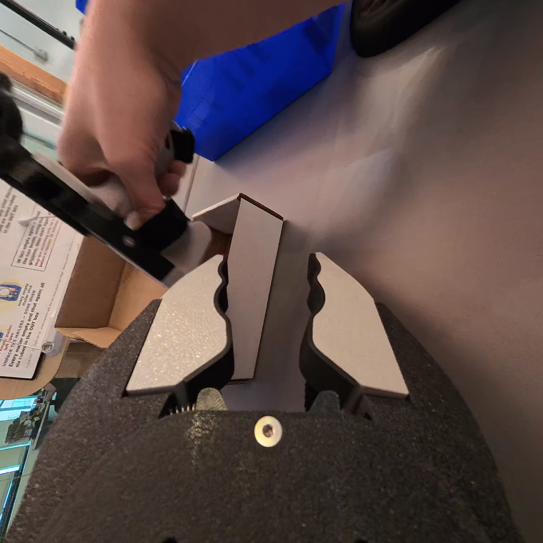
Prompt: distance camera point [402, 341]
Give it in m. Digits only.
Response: 0.076

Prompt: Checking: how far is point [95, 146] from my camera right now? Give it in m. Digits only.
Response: 0.140

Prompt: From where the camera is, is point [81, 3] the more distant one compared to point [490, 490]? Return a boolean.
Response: True

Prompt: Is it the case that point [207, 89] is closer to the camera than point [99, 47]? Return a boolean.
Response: False

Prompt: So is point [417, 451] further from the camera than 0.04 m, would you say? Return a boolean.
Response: True

